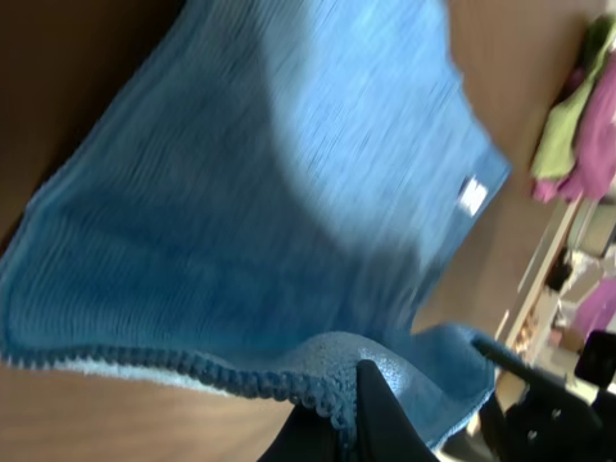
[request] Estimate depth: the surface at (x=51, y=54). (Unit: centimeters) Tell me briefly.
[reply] The surface at (x=51, y=54) appears at a camera distance of 10 cm.
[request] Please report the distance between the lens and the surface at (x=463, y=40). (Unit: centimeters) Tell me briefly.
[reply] In camera coordinates, the surface at (x=463, y=40) has a depth of 25 cm.
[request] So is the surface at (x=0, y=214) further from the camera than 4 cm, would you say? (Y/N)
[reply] Y
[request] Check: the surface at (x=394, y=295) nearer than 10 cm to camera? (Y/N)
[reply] N
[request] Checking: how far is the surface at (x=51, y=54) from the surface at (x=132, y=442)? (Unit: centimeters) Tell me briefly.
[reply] Straight-line distance, the surface at (x=51, y=54) to the surface at (x=132, y=442): 14 cm.
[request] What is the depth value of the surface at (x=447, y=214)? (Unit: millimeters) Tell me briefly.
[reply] In this image, the depth of the surface at (x=447, y=214) is roughly 330 mm.
